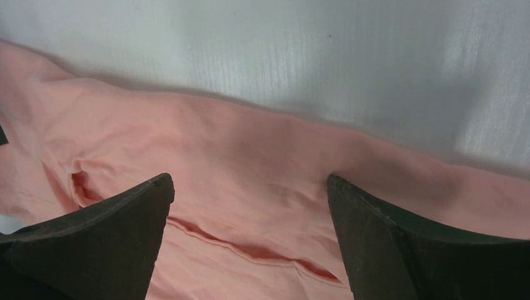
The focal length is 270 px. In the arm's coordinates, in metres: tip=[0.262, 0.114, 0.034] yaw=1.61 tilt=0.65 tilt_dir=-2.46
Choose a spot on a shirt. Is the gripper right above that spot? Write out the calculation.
Shirt: at (250, 144)
Going straight down, the gripper lands at: (264, 169)
Gap right in the image ≈ -0.009 m
Gap up in the image ≈ 0.014 m
Image right, in the arm's axes = (cos(yaw), sin(yaw)) = (cos(1.61), sin(1.61)) = (-0.039, 0.999)
Image up, in the arm's axes = (-sin(yaw), cos(yaw)) = (-0.999, -0.039)
Move = gap right × image right + gap up × image up = -0.009 × (-0.039, 0.999) + 0.014 × (-0.999, -0.039) = (-0.014, -0.010) m
Target = tip + move = (0.262, 0.114) + (-0.014, -0.010) = (0.248, 0.104) m
Length of the move = √((-0.014)² + (-0.010)²) = 0.017 m
Lined up (within 0.02 m)? 0.017 < 0.02, so yes
